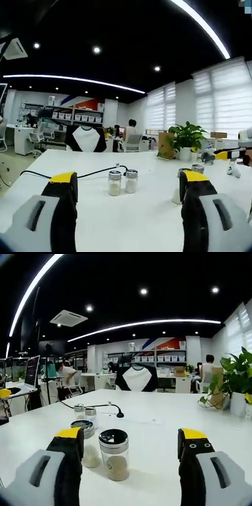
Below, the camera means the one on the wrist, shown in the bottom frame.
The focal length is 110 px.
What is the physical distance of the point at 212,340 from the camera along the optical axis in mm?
3806

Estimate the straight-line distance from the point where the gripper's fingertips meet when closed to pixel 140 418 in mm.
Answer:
410

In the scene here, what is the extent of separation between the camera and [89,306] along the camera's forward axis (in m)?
2.392

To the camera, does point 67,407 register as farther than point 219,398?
Yes

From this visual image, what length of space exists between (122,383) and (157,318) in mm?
3589

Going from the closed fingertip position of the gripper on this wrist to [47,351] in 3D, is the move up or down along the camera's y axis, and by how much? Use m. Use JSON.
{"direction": "up", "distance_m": 0.575}

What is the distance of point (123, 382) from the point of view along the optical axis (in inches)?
48.16

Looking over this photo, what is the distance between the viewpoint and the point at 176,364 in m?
4.548

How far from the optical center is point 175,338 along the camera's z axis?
4.661m

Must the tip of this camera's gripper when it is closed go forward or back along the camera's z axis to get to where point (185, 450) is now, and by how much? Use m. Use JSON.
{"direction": "back", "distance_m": 0.066}

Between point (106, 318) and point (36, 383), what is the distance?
142.32 inches

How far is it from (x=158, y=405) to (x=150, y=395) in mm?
271

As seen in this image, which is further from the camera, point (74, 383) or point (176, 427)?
point (74, 383)

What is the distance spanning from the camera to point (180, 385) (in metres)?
2.517

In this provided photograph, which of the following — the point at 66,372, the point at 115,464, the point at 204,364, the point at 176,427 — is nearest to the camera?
the point at 115,464

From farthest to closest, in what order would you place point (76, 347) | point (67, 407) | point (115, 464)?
point (76, 347) → point (67, 407) → point (115, 464)

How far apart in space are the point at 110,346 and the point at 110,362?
1.441 m

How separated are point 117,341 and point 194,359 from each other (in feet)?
12.880

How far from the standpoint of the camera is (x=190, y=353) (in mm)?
4263

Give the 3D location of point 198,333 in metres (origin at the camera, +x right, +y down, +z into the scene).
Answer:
(3.301, -2.152, 3.986)

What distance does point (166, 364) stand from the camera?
4741mm

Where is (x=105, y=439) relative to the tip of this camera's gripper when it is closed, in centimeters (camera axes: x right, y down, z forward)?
(-5.3, 4.8, 4.4)

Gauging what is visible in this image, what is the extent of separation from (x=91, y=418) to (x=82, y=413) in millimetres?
61

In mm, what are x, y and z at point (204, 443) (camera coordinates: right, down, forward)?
(63, 52, 62)

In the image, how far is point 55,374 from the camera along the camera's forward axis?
1712 mm

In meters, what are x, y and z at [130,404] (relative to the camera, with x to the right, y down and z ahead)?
(0.029, 0.161, 0.737)

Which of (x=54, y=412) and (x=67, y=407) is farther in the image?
(x=67, y=407)
